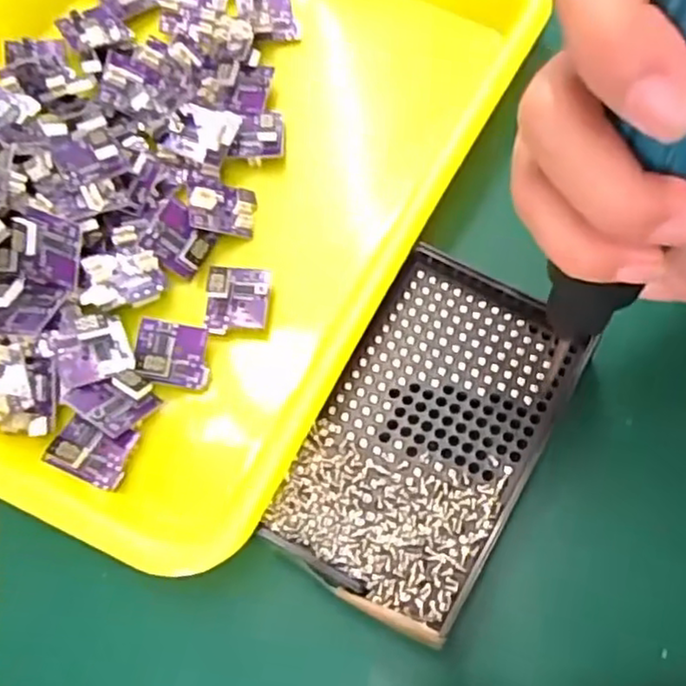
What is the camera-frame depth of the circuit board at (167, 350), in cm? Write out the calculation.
Edges: (134, 354), (206, 354)
Physical span parallel to the image plane ~ 2.9 cm
Apparent span = 206 - 134 = 72 px
Focal length ~ 680 px
Depth = focal length * physical span / apparent span = 680 * 2.9 / 72 = 27.4 cm
